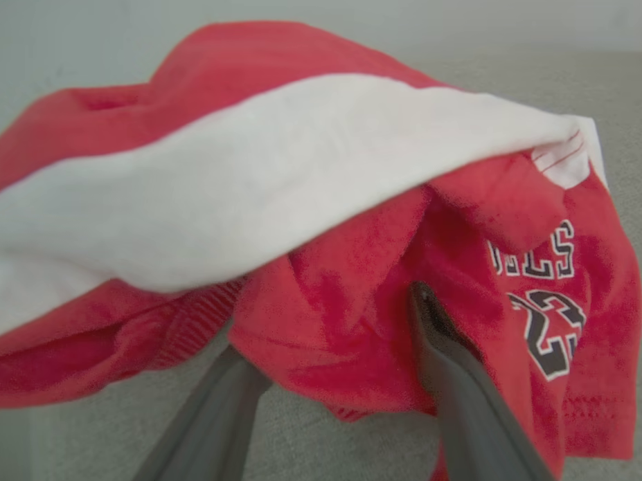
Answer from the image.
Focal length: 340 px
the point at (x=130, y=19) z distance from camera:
37 cm
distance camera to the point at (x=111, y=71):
40 cm
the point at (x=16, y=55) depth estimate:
37 cm
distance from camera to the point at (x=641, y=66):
24 cm
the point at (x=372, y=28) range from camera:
44 cm
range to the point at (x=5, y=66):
38 cm
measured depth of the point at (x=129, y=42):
39 cm
